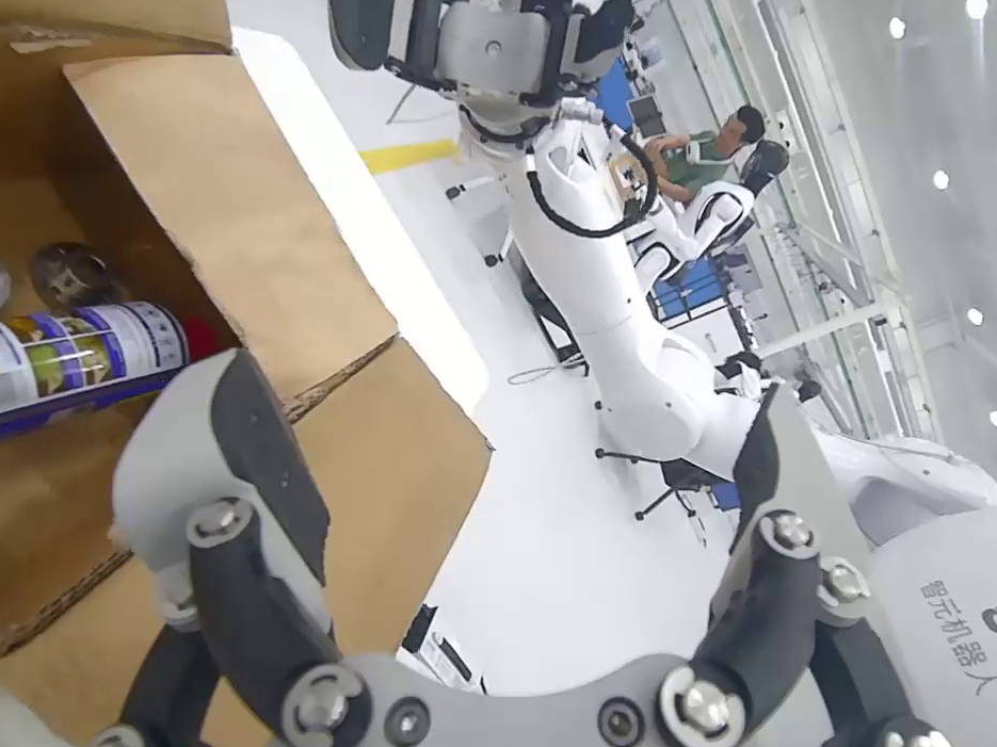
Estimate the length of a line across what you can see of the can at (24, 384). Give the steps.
Actual span ≈ 5.8 cm
Edge pixels: (7, 322), (37, 427)
Apparent span = sqrt((37 - 7)^2 + (427 - 322)^2) = 109 px
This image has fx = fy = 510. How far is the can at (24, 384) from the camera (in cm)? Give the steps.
Distance = focal length * actual span / apparent span = 510 * 5.8 / 109 = 27.1 cm
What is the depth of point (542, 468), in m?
2.412
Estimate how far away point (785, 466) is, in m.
0.091
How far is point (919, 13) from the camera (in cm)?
596.3
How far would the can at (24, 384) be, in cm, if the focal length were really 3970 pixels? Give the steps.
Distance = focal length * actual span / apparent span = 3970 * 5.8 / 109 = 211.2 cm
